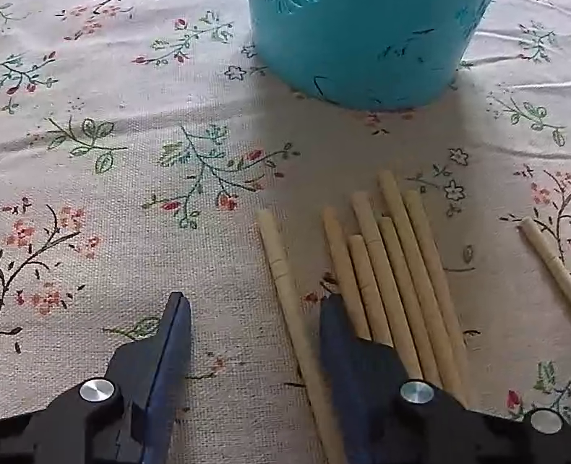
How far does the camera sit from the spot at pixel (x=161, y=100)?
=> 17.3 centimetres.
How far does the camera sit from the spot at pixel (x=527, y=183)?
=> 16.7 centimetres.
How far does the camera sit from the spot at pixel (x=424, y=339)?
=> 13.1 centimetres.
